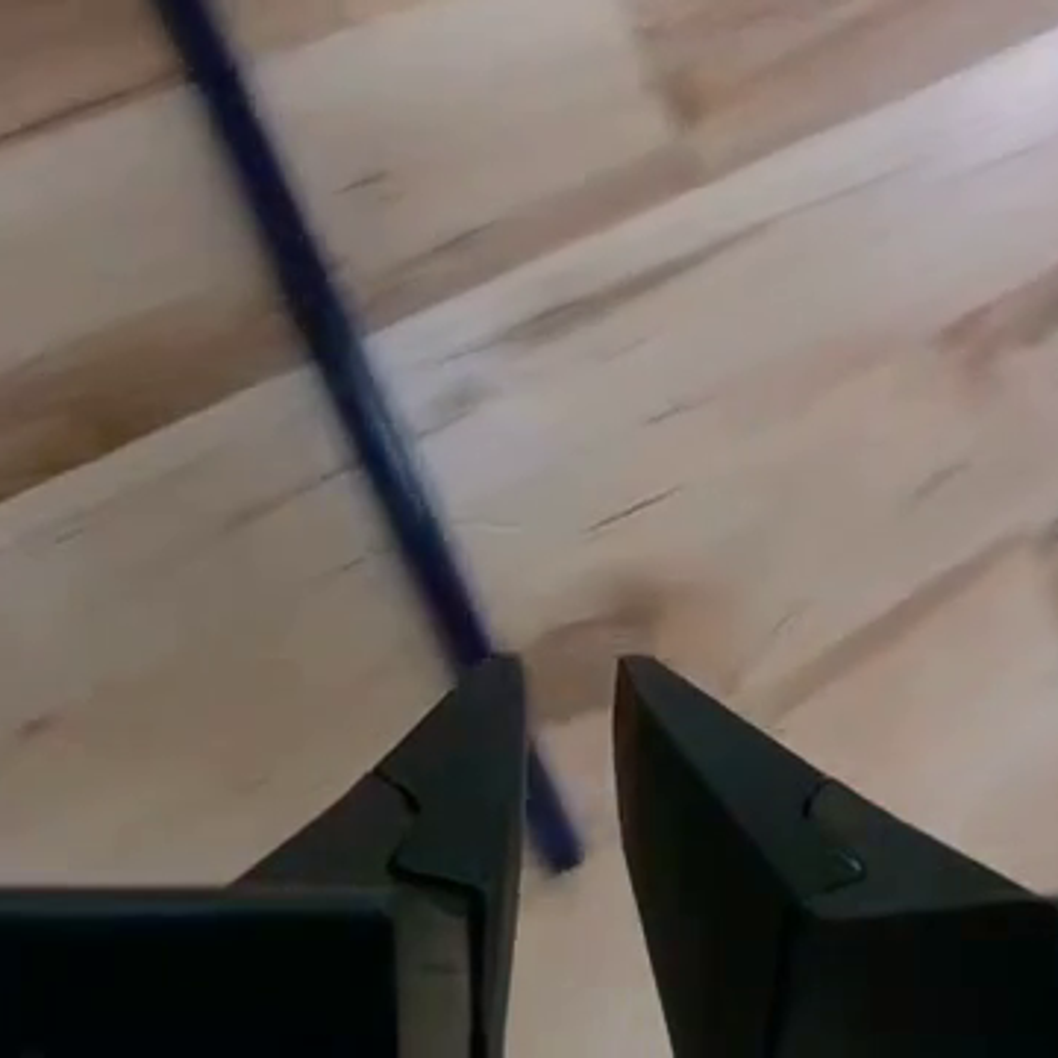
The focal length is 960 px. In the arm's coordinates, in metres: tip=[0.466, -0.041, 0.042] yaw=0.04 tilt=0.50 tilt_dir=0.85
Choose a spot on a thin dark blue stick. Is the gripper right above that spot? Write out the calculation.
Thin dark blue stick: pixel (304, 280)
Spot straight below the gripper: (454, 657)
Gap right in the image ≈ -0.025 m
Gap up in the image ≈ 0.059 m
Image right, in the arm's axes = (cos(yaw), sin(yaw)) = (cos(0.04), sin(0.04)) = (0.999, 0.040)
Image up, in the arm's axes = (-sin(yaw), cos(yaw)) = (-0.040, 0.999)
Move = gap right × image right + gap up × image up = -0.025 × (0.999, 0.040) + 0.059 × (-0.040, 0.999) = (-0.027, 0.058) m
New position = tip + move = (0.466, -0.041) + (-0.027, 0.058) = (0.439, 0.017) m
Length of the move = √((-0.027)² + 0.058²) = 0.064 m
Lined up (within 0.02 m)? 0.064 ≥ 0.02, so no
